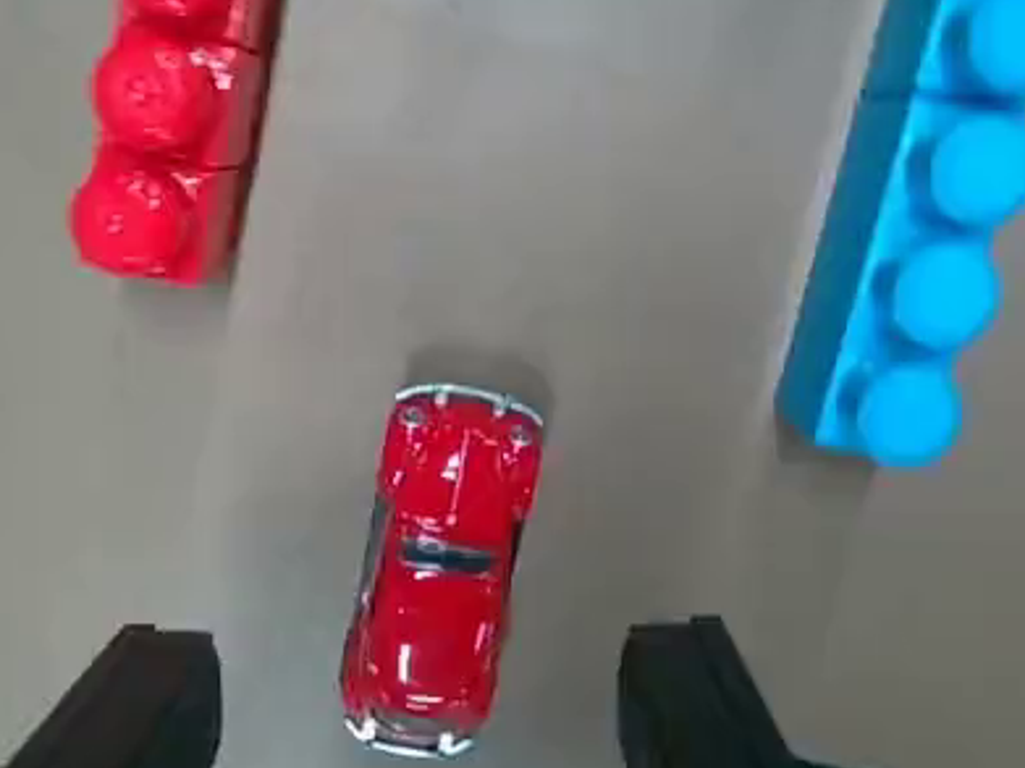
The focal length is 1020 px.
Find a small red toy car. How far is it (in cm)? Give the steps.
Location: (460, 457)
Edge pixels: (366, 557), (510, 586)
Apparent size = √((510 − 366)² + (586 − 557)²) = 147 px
Real size ≈ 4.2 cm
Distance from the camera = focal length × real size ÷ apparent size = 1020 × 4.2 ÷ 147 = 29.1 cm
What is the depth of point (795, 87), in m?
0.290
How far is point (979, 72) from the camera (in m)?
0.240
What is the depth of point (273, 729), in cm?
32.4
